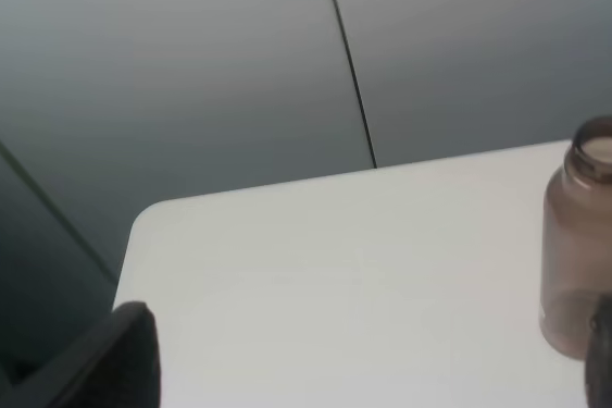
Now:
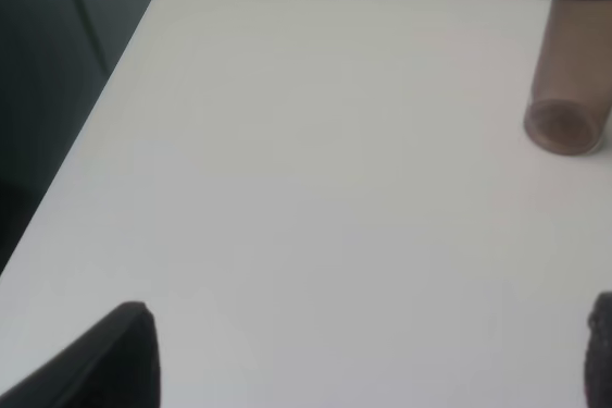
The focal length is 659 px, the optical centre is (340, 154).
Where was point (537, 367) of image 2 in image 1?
out of view
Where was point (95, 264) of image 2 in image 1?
out of view
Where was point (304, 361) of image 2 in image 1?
out of view
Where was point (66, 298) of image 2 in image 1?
out of view
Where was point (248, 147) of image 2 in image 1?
out of view
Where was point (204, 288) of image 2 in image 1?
out of view
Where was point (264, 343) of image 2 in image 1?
out of view
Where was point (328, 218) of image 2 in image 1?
out of view
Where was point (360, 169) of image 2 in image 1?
out of view
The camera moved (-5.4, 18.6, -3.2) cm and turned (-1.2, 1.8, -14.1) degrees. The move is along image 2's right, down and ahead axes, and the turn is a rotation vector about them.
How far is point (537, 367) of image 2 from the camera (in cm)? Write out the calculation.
Match in image 1: out of view, so can't triangulate
Depth ≈ 40.5 cm
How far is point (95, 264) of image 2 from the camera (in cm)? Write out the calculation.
Match in image 1: out of view, so can't triangulate
Depth ≈ 44.7 cm
